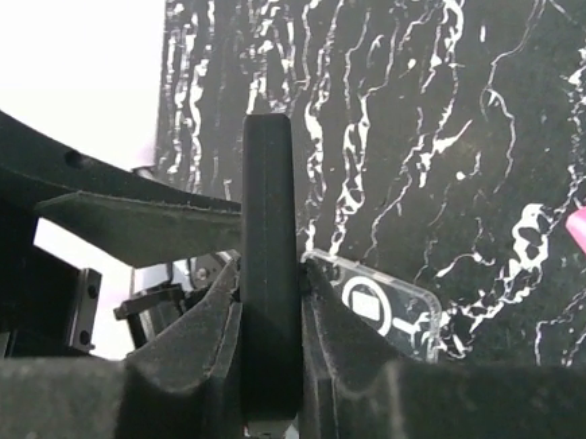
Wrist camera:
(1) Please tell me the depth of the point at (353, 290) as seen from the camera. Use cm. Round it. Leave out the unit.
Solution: 48
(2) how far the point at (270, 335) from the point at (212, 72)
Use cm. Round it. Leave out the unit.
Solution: 54
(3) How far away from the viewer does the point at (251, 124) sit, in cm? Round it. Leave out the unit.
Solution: 13
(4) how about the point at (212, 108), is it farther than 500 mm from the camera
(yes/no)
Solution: Yes
